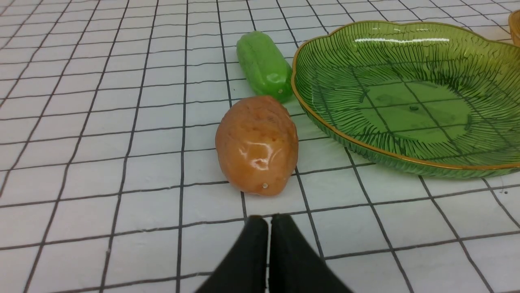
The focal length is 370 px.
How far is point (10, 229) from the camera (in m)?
0.265
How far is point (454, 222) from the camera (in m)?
0.266
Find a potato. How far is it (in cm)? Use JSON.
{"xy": [257, 134], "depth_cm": 25.5}
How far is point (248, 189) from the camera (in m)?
0.261
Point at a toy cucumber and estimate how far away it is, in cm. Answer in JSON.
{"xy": [264, 64], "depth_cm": 36.4}
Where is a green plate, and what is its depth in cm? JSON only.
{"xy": [407, 88], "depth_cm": 39.1}
